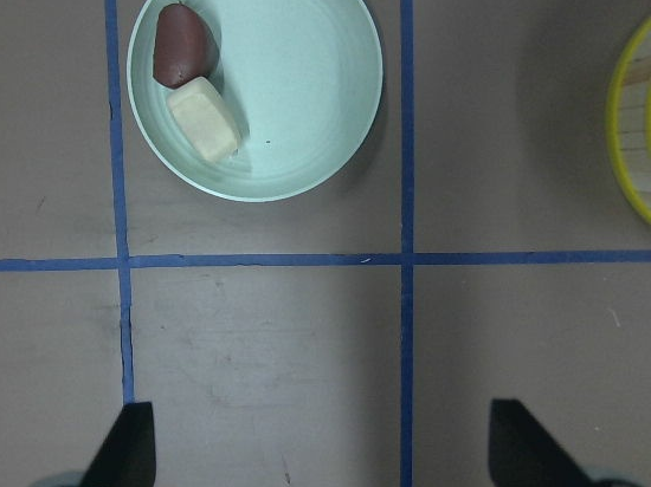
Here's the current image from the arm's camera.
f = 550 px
1. What's the approach-axis offset to the mint-green plate located at (297, 76) from the fingertips (cm)? Digits only.
30.2
